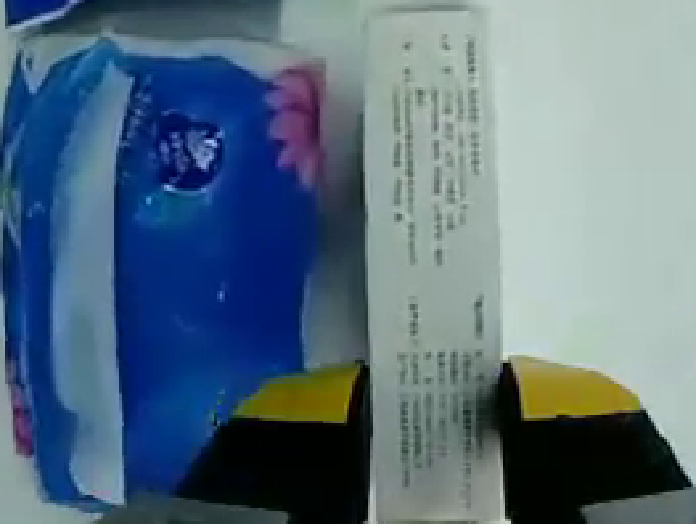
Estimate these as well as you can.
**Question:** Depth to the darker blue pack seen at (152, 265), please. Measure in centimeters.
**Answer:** Approximately 11 centimeters.

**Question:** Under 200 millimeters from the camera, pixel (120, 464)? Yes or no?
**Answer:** Yes.

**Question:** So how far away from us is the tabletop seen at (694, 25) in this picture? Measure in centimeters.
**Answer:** Approximately 17 centimeters.

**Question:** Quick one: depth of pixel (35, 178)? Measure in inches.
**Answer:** Approximately 5 inches.

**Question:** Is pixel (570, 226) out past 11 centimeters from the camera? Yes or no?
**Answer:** Yes.

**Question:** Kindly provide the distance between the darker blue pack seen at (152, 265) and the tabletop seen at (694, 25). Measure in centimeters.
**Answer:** Approximately 20 centimeters.

